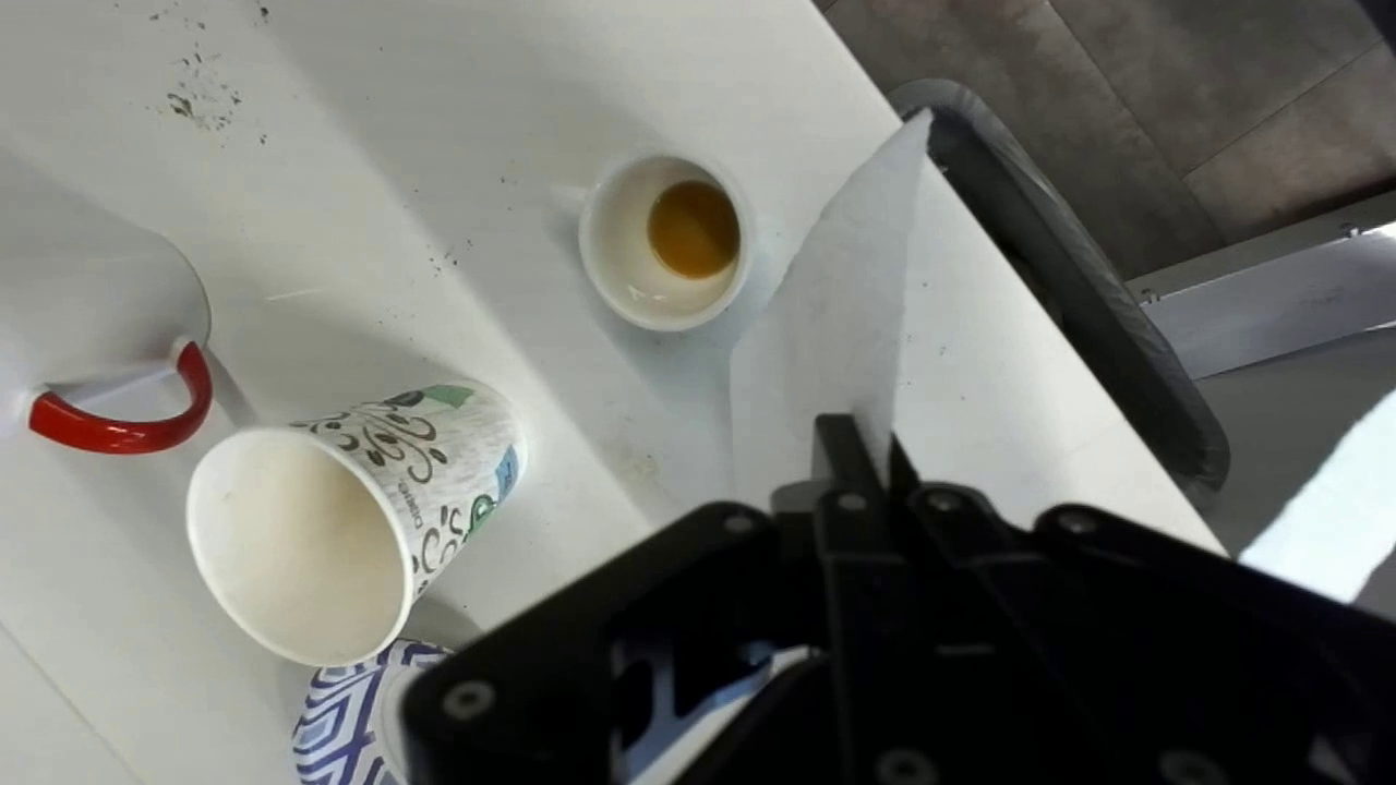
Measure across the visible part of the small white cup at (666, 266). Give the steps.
Actual size ≈ 6.2 cm
Edges: (666, 153), (666, 330)
Size in the image = 330 − 153 = 177 px
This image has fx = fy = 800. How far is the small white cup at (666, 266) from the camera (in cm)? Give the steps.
Depth = focal length × actual size ÷ size in the image = 800 × 6.2 ÷ 177 = 28.0 cm
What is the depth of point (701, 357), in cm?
33.1
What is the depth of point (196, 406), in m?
0.348
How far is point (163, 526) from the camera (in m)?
0.434
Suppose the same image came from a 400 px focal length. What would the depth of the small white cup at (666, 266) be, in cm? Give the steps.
Depth = focal length × actual size ÷ size in the image = 400 × 6.2 ÷ 177 = 14.0 cm
